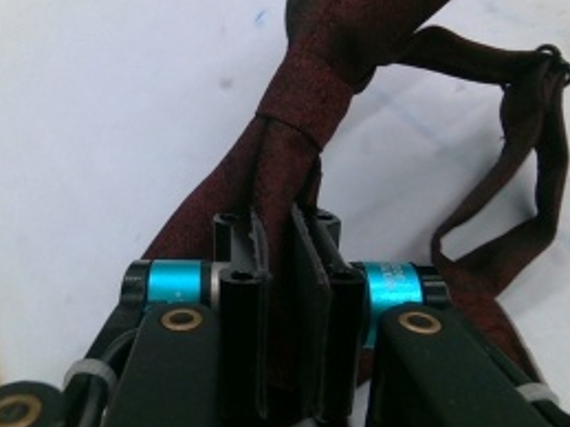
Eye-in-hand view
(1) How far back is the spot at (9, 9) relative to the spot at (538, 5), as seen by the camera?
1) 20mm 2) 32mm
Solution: 2)
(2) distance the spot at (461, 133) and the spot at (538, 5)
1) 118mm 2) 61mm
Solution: 2)
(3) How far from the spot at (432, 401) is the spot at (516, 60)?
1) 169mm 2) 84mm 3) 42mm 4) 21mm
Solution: 2)
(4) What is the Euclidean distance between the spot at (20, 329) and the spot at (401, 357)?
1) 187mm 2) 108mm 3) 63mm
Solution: 2)
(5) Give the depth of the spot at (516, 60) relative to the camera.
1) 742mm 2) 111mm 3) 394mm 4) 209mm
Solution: 2)
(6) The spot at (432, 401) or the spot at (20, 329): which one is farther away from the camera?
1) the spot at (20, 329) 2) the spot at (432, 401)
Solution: 1)
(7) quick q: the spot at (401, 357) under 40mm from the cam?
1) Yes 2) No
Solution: 2)
